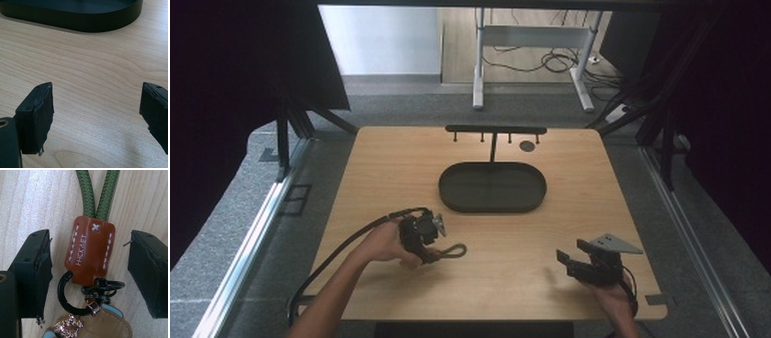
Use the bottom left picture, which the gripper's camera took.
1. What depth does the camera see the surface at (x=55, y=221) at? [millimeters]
125 millimeters.
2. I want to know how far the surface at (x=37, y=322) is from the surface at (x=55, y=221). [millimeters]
66 millimeters.
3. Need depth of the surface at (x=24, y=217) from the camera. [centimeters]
12.4 centimeters.
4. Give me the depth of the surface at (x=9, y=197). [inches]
4.8 inches.
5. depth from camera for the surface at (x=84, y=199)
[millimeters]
121 millimeters.
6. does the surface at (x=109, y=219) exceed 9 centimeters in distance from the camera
Yes.
